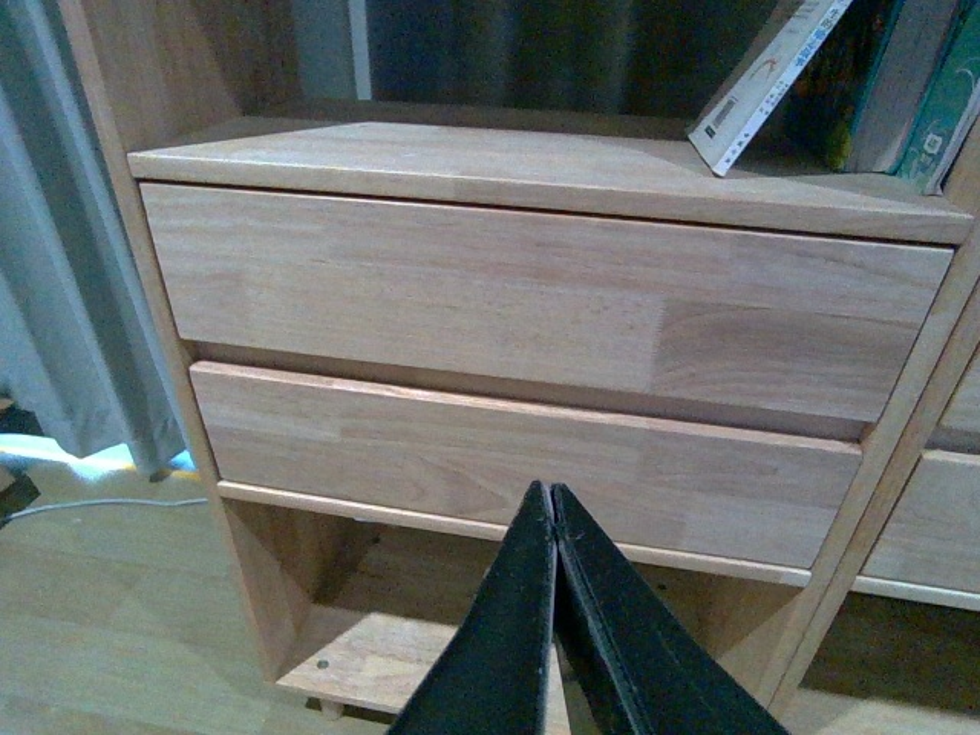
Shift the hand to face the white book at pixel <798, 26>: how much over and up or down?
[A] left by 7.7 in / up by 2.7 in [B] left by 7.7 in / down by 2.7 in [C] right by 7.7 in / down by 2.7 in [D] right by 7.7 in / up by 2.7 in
[D] right by 7.7 in / up by 2.7 in
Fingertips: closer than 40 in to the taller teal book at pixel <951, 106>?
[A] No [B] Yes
[B] Yes
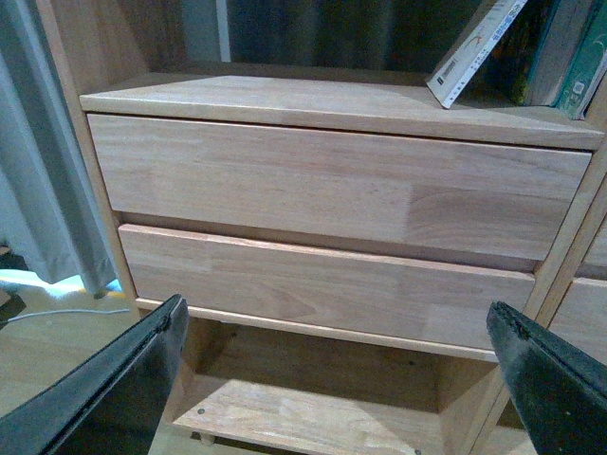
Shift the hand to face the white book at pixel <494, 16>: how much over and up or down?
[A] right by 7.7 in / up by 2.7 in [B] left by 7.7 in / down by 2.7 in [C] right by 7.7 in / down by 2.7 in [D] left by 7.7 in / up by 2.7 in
[A] right by 7.7 in / up by 2.7 in
